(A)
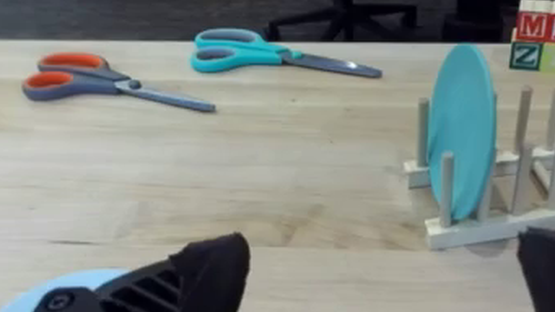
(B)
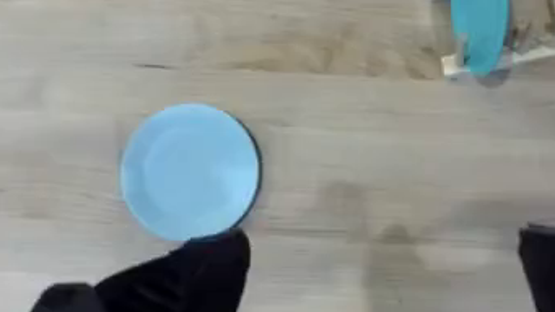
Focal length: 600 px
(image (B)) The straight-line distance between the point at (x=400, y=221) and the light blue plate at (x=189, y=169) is 7.1 inches.
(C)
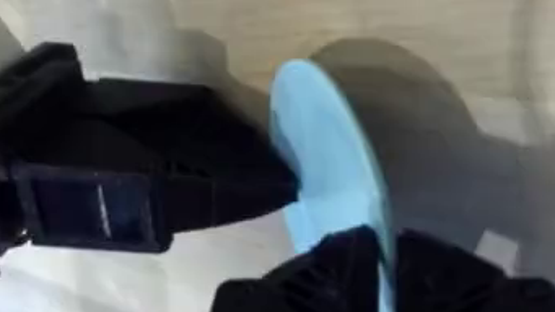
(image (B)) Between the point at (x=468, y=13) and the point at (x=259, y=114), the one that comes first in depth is the point at (x=468, y=13).
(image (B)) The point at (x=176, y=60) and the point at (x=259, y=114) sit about 3.4 inches from each other.
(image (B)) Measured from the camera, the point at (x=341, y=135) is 19.4 inches away.
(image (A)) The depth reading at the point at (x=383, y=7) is 102.9 inches.
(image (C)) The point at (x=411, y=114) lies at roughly 9.0 inches from the camera.
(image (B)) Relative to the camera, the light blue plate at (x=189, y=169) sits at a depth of 20.1 inches.
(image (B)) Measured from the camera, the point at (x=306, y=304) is 18.8 inches away.
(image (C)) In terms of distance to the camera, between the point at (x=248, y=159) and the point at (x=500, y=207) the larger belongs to the point at (x=248, y=159).
